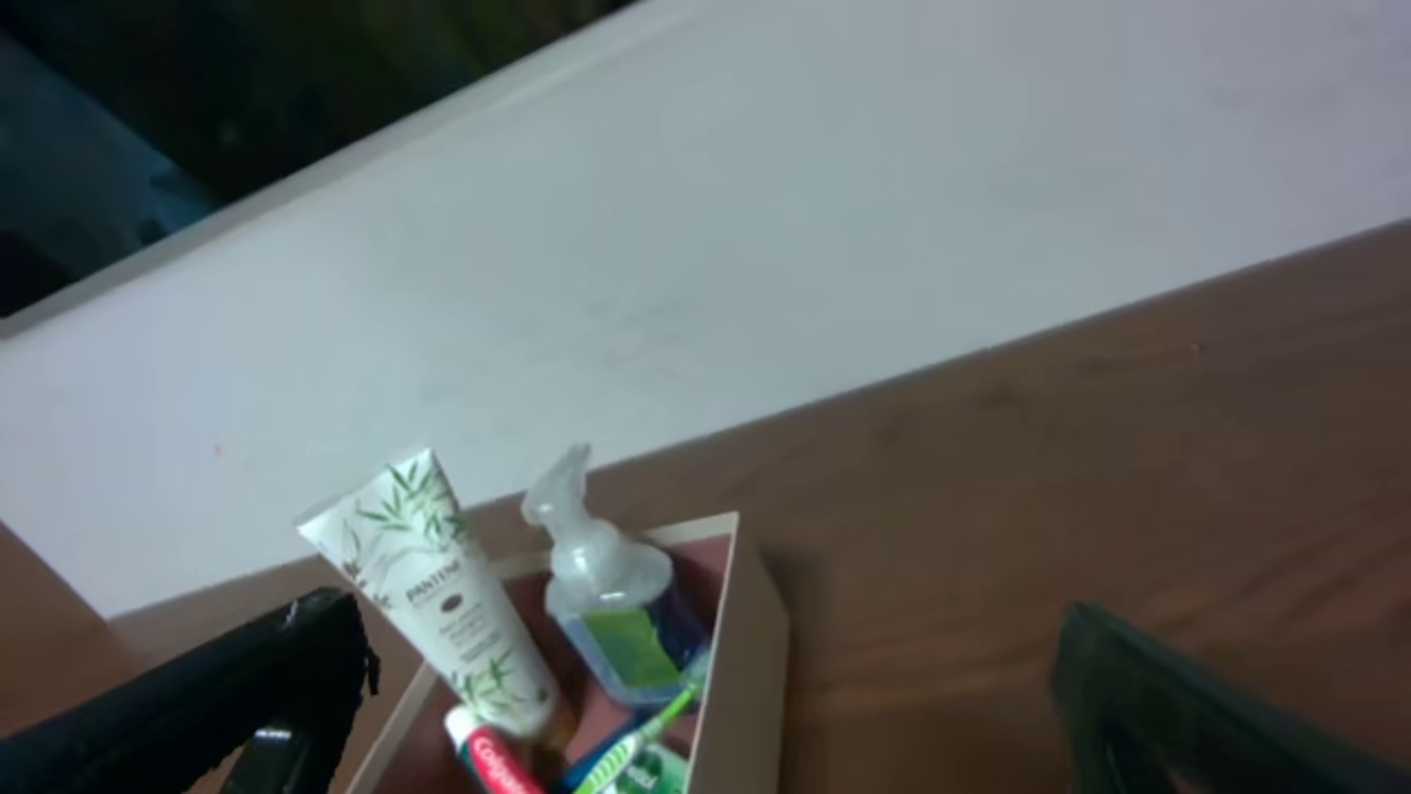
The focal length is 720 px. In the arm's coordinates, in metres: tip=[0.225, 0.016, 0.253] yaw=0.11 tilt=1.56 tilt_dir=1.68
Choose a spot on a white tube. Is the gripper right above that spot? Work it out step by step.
White tube: pixel (393, 539)
Spot straight below the gripper: below the picture
Offset right in the picture ≈ -0.219 m
Offset up in the picture ≈ 0.243 m
Picture right, in the arm's axes = (cos(yaw), sin(yaw)) = (cos(0.11), sin(0.11)) = (0.994, 0.110)
Picture up, in the arm's axes = (-sin(yaw), cos(yaw)) = (-0.110, 0.994)
Move = offset right × picture right + offset up × picture up = -0.219 × (0.994, 0.110) + 0.243 × (-0.110, 0.994) = (-0.244, 0.217) m
New position = tip + move = (0.225, 0.016) + (-0.244, 0.217) = (-0.019, 0.233) m
Length of the move = √((-0.244)² + 0.217²) = 0.327 m
Lined up (within 0.02 m)? 0.327 ≥ 0.02, so no
